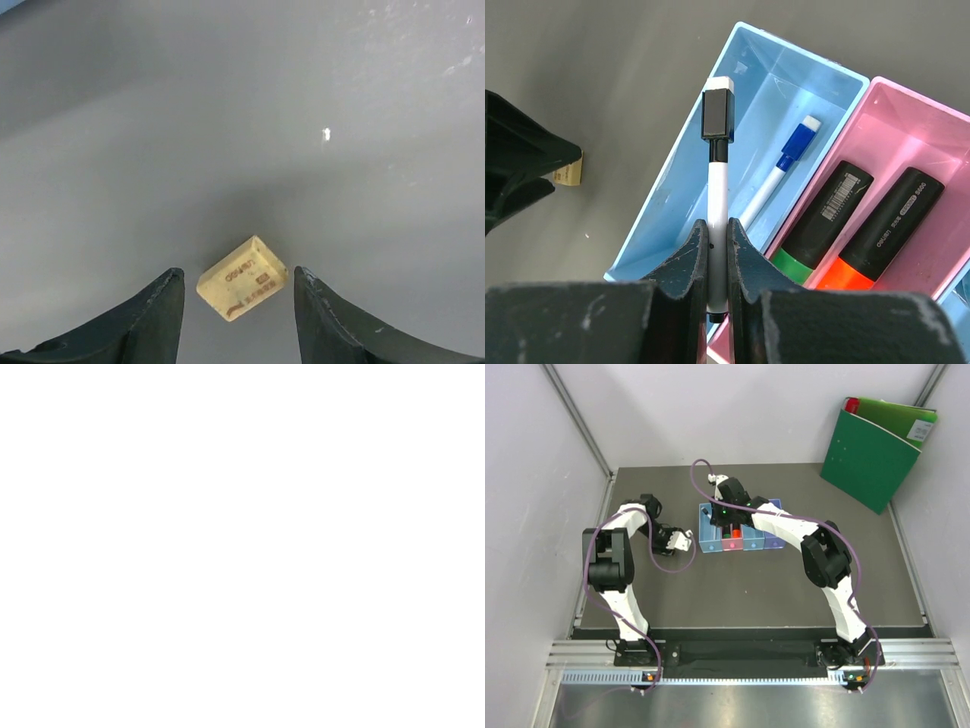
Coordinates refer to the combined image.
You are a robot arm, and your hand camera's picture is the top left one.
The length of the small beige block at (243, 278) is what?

35 millimeters

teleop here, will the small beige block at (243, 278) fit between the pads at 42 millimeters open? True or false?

true

